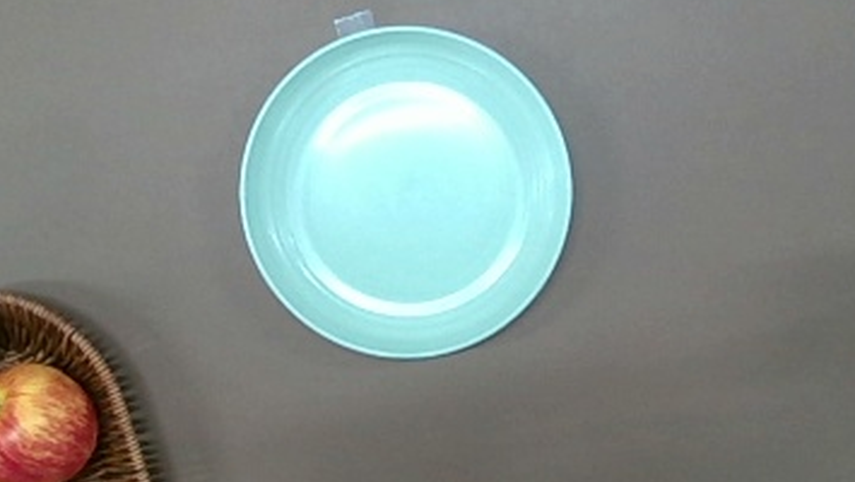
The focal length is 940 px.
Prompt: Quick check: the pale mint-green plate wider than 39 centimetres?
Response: no

